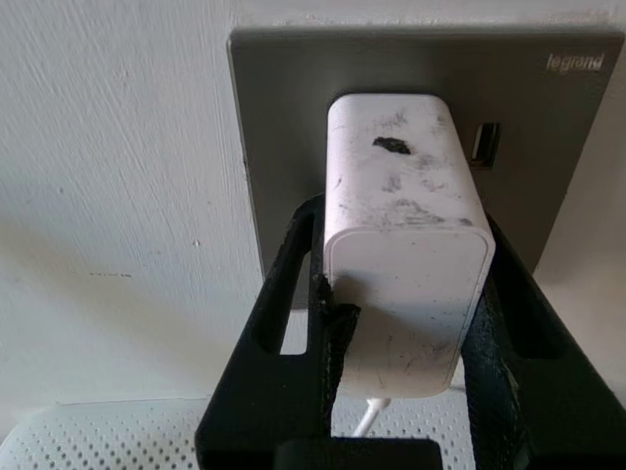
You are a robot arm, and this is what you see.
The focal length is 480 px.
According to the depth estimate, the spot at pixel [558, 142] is 11.9cm from the camera.
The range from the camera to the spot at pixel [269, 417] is 7.0cm.
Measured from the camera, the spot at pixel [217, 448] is 6.7cm away.
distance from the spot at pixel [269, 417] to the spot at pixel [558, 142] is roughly 9.9cm
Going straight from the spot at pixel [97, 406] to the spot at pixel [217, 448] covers 16.6cm.
